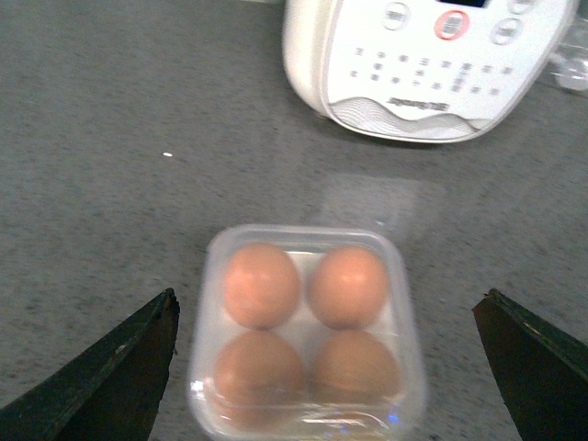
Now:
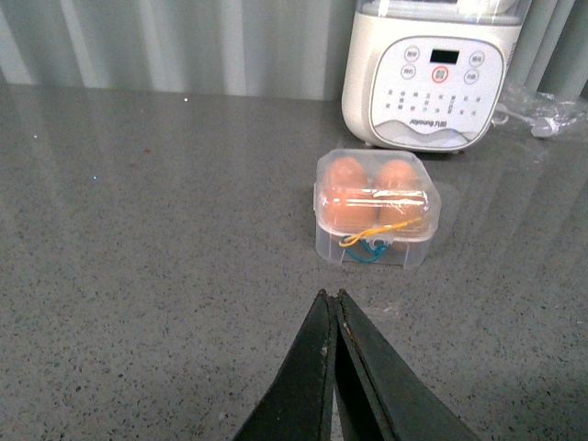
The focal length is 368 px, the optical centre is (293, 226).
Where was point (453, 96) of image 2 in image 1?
[467, 65]
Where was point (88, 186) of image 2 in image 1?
out of view
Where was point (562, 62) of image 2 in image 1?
out of view
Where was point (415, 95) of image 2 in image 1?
[403, 59]
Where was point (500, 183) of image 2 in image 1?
[509, 200]
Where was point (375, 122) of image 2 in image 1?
[330, 98]
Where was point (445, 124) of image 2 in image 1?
[445, 107]
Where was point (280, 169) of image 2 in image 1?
[174, 183]
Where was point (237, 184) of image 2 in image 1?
[93, 229]
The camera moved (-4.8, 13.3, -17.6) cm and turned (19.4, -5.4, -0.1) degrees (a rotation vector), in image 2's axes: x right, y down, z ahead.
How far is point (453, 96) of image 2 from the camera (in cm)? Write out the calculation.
Same point in image 1: (467, 65)
Lens distortion: small
Corrected for the turn = (467, 65) rotated by (-19.4, 5.4, 0.1) degrees = (495, 195)
Parallax in y = 195 - 96 = 99 px
Pixels from centre = 195 - 226 = -31 px
Depth = (focal length * move down - pixels from centre * move ahead) / parallax = (368 * 13.3 - (-31) * (-17.6)) / 99 = (4894.4 - 545.6) / 99 = 4348.8 / 99 = 43.9 cm
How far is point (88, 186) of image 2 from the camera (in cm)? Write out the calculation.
Same point in image 1: out of view, so can't triangulate
Depth by eye: about 40.2 cm
